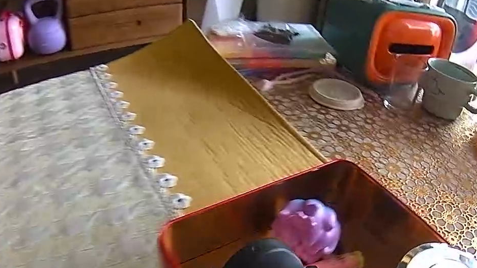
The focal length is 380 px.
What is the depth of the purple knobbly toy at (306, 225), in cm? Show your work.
Actual size ≈ 5.0 cm
Edges: (285, 206), (334, 250)
Size in pixels = √((334 - 285)² + (250 - 206)²) = 66 px
Depth = focal length × actual size / size in pixels = 380 × 5.0 / 66 = 28.8 cm
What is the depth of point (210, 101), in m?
0.51
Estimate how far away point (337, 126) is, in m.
0.49
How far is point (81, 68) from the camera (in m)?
1.48
